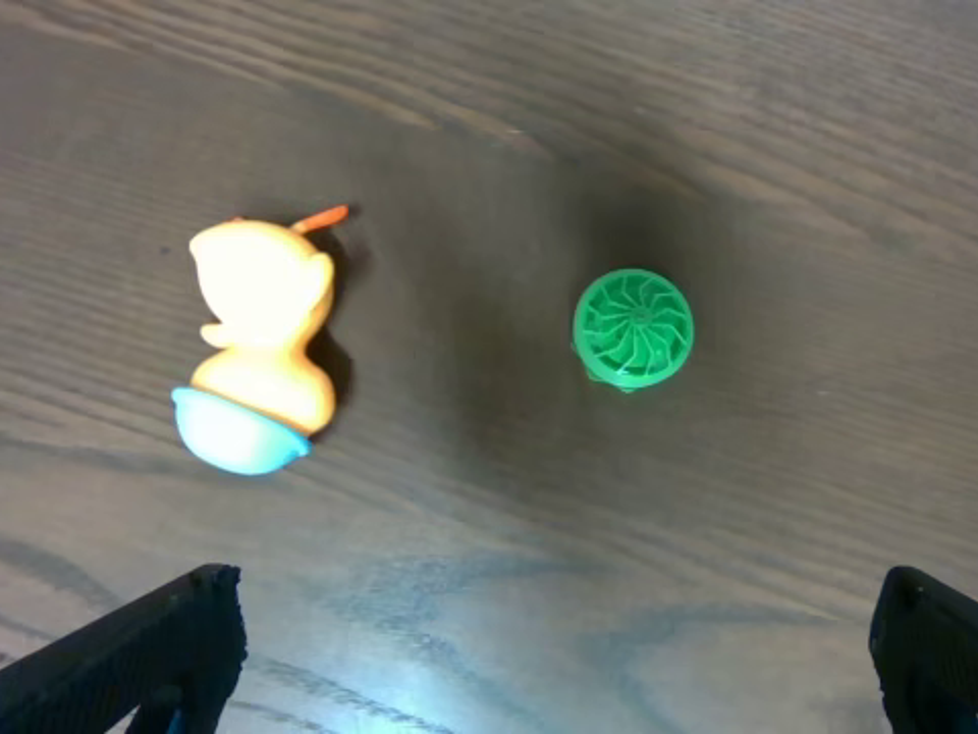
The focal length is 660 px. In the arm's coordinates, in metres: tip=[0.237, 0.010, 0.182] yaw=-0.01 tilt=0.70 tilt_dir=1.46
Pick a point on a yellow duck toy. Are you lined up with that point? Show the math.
Yellow duck toy: at (255, 404)
Going straight down, the gripper lands at: (506, 556)
Error right in the picture: about -0.097 m
Error up in the picture: about 0.055 m
Picture right, in the arm's axes = (cos(yaw), sin(yaw)) = (cos(-0.01), sin(-0.01)) = (1.000, -0.010)
Picture up, in the arm's axes = (-sin(yaw), cos(yaw)) = (0.010, 1.000)
Move = error right * picture right + error up * picture up = -0.097 * (1.000, -0.010) + 0.055 * (0.010, 1.000) = (-0.096, 0.056) m
New position = tip + move = (0.237, 0.010) + (-0.096, 0.056) = (0.141, 0.066) m
Distance to move = sqrt((-0.096)^2 + 0.056^2) = 0.111 m
Lined up (within 0.02 m)? 0.111 >= 0.02, so no
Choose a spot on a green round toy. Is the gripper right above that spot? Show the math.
Green round toy: at (632, 333)
Going straight down, the gripper lands at: (506, 556)
Error right in the picture: about 0.050 m
Error up in the picture: about 0.092 m
Picture right, in the arm's axes = (cos(yaw), sin(yaw)) = (cos(-0.01), sin(-0.01)) = (1.000, -0.010)
Picture up, in the arm's axes = (-sin(yaw), cos(yaw)) = (0.010, 1.000)
Move = error right * picture right + error up * picture up = 0.050 * (1.000, -0.010) + 0.092 * (0.010, 1.000) = (0.051, 0.091) m
New position = tip + move = (0.237, 0.010) + (0.051, 0.091) = (0.288, 0.101) m
Distance to move = sqrt(0.051^2 + 0.091^2) = 0.104 m
Lined up (within 0.02 m)? 0.104 >= 0.02, so no
